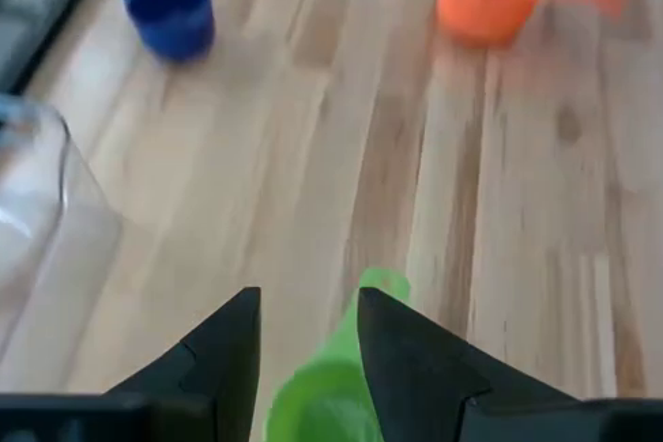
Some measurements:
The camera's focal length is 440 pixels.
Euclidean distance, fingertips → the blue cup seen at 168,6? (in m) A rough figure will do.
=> The blue cup seen at 168,6 is 0.39 m away.
